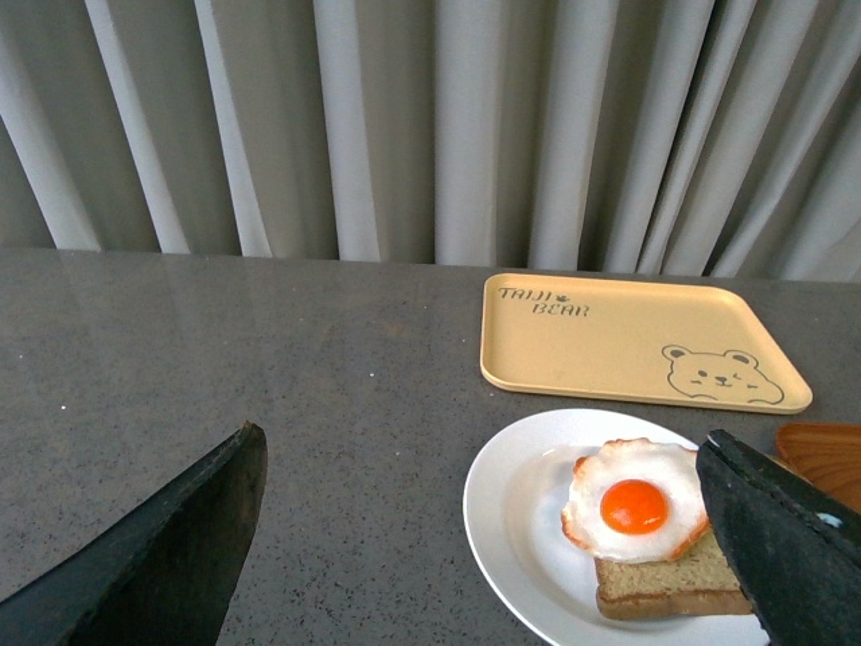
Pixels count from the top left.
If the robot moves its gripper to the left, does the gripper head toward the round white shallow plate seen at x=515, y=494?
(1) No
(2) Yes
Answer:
(1)
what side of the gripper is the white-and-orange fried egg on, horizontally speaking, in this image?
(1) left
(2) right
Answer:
(2)
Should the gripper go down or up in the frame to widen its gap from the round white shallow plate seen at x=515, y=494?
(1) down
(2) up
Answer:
(2)
